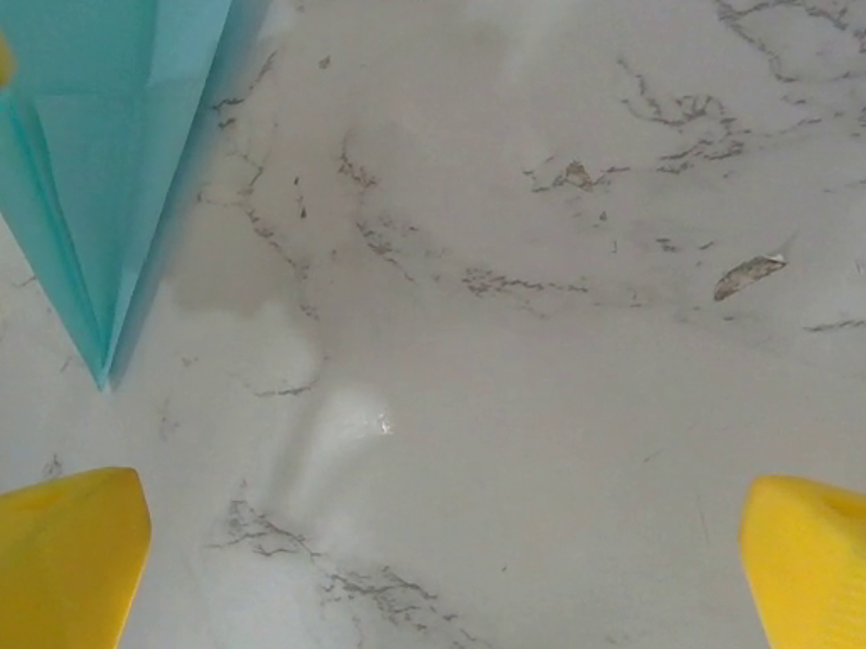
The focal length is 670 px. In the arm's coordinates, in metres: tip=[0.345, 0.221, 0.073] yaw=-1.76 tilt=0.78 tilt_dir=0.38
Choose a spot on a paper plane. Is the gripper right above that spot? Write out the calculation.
Paper plane: at (88, 95)
Where the gripper would land: (573, 466)
Error right in the image ≈ -0.156 m
Error up in the image ≈ 0.112 m
Image right, in the arm's axes = (cos(yaw), sin(yaw)) = (cos(-1.76), sin(-1.76)) = (-0.188, -0.982)
Image up, in the arm's axes = (-sin(yaw), cos(yaw)) = (0.982, -0.188)
Move = error right · image right + error up · image up = -0.156 · (-0.188, -0.982) + 0.112 · (0.982, -0.188) = (0.139, 0.132) m
New position = tip + move = (0.345, 0.221) + (0.139, 0.132) = (0.484, 0.353) m
Length of the move = √(0.139² + 0.132²) = 0.192 m
Lined up (within 0.02 m)? 0.192 ≥ 0.02, so no
